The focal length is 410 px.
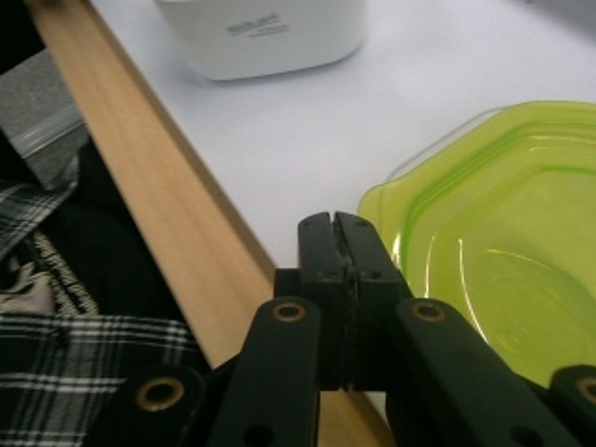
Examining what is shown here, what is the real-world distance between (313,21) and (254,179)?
81 mm

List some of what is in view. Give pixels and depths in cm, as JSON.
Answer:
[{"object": "dish", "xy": [555, 259], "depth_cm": 14.7}]

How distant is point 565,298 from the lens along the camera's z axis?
5.39 inches

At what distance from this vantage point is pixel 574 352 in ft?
0.412

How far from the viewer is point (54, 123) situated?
1.225 meters

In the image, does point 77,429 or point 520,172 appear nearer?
point 520,172

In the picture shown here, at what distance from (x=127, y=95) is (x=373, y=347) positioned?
25.5 cm

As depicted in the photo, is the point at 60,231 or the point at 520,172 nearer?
the point at 520,172

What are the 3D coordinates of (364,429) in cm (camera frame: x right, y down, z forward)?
(2.4, 7.6, 14.9)

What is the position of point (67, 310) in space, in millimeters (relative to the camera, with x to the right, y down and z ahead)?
(-145, 55, 253)

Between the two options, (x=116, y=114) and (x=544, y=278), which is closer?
(x=544, y=278)

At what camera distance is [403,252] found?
158 mm

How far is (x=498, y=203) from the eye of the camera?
0.544 ft

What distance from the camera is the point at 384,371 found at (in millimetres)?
77

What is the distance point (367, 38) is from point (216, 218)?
0.440 ft

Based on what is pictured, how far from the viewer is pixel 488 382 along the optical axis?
0.175 ft

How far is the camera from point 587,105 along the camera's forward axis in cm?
17.4

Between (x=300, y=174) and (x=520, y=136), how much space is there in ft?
0.324
